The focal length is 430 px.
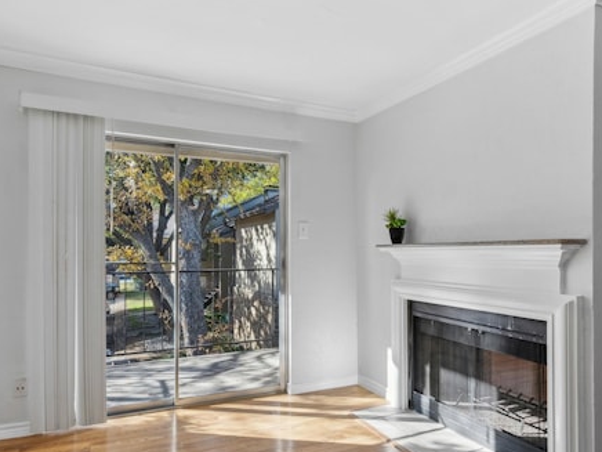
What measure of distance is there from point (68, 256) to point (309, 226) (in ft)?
6.19

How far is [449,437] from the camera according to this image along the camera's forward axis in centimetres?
276

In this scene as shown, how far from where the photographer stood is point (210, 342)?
3582mm

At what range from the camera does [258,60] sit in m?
2.90

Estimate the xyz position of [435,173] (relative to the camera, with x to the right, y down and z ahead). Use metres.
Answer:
(0.94, -0.36, 3.13)

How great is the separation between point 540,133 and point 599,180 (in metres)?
0.41

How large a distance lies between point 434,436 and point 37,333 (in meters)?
2.65

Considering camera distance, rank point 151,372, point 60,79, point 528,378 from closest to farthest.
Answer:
point 528,378 < point 60,79 < point 151,372

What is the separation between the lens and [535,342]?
2.32 metres

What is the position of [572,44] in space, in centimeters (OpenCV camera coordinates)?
(134, -89, 227)

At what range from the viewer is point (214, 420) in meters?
3.03

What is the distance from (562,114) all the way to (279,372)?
277cm

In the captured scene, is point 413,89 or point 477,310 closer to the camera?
point 477,310

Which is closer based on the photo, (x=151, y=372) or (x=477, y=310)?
(x=477, y=310)

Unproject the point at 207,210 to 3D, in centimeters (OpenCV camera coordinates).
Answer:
(-76, -12, 351)

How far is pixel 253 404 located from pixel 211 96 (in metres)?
2.43

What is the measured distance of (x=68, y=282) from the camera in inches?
110

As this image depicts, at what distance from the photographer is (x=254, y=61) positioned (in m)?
2.91

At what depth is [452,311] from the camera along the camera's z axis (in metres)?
2.86

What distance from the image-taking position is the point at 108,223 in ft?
10.3

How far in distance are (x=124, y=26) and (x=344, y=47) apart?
1.30 metres

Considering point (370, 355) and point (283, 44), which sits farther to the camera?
point (370, 355)

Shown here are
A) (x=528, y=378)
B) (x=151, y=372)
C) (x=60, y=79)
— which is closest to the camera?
(x=528, y=378)
